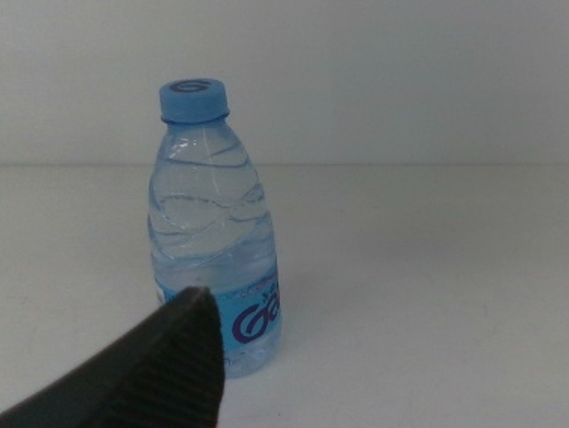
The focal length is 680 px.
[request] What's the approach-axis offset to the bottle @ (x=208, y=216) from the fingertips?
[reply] Close to 8.2 inches.
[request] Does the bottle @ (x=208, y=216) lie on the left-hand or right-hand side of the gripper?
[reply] left
